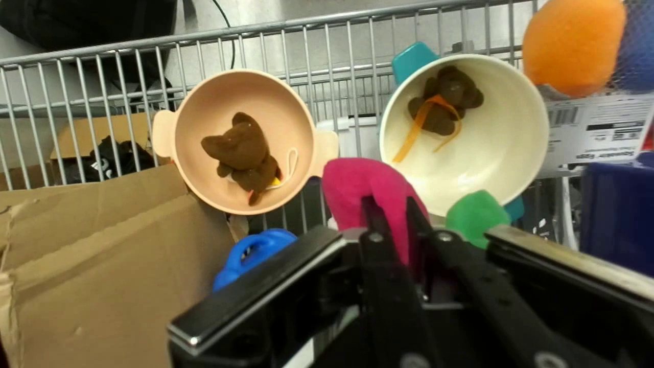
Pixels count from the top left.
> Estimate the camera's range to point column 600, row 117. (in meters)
Point column 600, row 117 sits about 0.304 m away.
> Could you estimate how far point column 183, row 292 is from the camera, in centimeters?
27.2 cm from the camera.
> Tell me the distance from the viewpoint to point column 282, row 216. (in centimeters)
Estimated at 36.6 cm.
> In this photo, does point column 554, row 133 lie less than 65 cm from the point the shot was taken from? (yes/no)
Yes.
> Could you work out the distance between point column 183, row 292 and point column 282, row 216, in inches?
roughly 4.8 in
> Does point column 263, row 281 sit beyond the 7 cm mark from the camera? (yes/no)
Yes.
